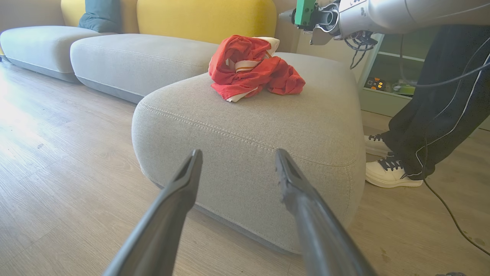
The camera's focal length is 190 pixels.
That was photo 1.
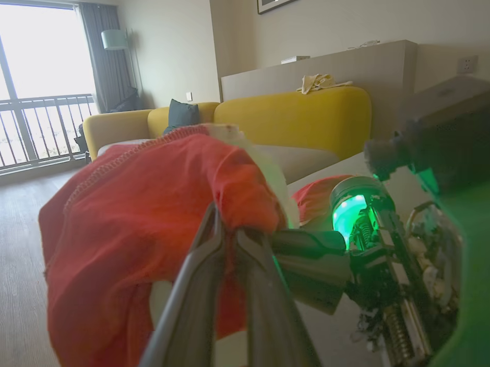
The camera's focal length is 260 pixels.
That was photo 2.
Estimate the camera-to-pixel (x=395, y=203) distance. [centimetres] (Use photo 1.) I'd say 69.7 cm.
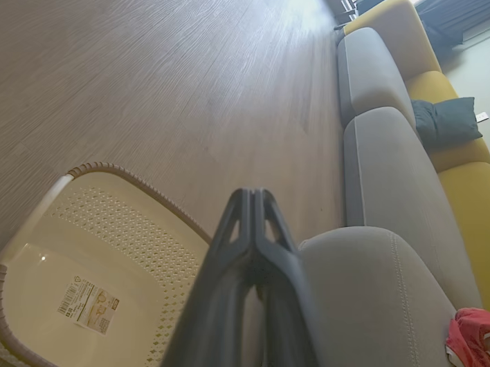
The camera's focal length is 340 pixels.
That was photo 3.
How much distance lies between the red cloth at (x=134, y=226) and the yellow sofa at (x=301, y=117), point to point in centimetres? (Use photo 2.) Roughly 147.3 cm in a straight line.
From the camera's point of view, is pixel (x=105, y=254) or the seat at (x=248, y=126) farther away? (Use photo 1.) Farther: pixel (x=105, y=254)
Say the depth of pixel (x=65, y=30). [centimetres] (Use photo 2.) Depth: 297.9 cm.
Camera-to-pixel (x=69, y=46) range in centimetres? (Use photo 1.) Its depth is about 123.3 cm.
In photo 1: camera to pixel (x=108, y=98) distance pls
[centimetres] The depth is 124.5 cm.
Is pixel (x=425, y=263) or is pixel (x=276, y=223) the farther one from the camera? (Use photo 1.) Pixel (x=425, y=263) is further away.
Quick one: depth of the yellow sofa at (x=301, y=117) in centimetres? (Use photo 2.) Depth: 148.3 cm.
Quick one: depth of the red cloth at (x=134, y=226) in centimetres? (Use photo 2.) About 11.7 cm from the camera.
